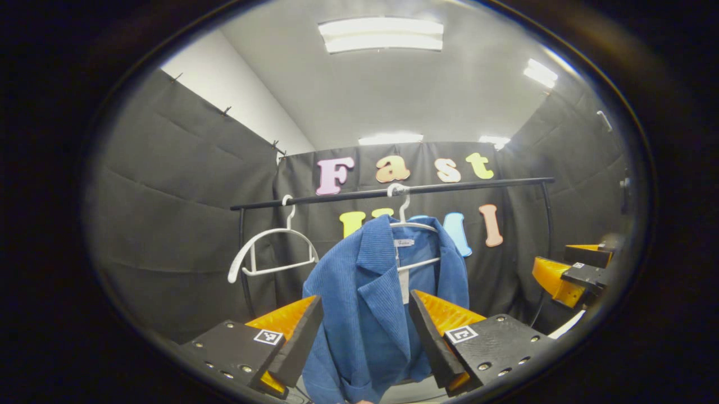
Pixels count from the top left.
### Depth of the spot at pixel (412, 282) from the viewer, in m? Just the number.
0.349

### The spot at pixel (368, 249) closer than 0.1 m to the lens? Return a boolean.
False

